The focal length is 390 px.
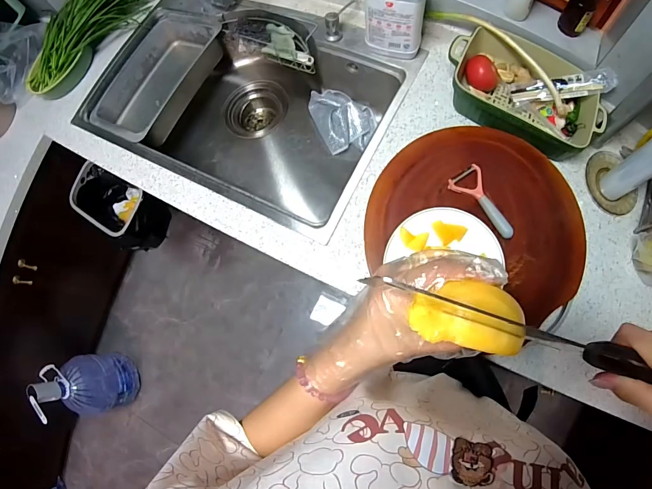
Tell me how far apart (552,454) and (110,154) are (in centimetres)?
94.6

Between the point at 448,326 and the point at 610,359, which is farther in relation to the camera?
the point at 448,326

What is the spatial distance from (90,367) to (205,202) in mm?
939

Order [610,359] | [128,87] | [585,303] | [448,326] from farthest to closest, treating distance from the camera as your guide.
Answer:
1. [128,87]
2. [585,303]
3. [448,326]
4. [610,359]

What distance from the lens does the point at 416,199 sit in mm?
645

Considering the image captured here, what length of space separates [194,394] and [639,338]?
1.526 metres

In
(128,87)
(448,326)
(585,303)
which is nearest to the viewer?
(448,326)

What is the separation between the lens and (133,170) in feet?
2.491

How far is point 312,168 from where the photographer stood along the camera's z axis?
954 millimetres

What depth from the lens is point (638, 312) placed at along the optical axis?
584 millimetres

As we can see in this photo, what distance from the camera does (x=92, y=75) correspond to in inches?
33.62

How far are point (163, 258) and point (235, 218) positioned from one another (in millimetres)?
975

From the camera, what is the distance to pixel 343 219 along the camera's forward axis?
693mm

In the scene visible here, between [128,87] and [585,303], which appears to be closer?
[585,303]

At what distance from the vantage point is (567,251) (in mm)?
591

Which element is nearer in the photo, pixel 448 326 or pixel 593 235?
pixel 448 326

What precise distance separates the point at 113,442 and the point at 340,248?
57.32 inches

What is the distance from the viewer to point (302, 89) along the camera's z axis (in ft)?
3.162

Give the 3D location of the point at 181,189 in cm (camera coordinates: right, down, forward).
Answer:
(-29.1, -11.2, 73.5)

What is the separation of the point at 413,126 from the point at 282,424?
0.585m

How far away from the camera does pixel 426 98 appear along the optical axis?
719mm

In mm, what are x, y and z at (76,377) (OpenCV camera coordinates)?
(-908, 457, 1124)

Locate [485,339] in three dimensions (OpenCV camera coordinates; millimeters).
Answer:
(114, 68, 255)
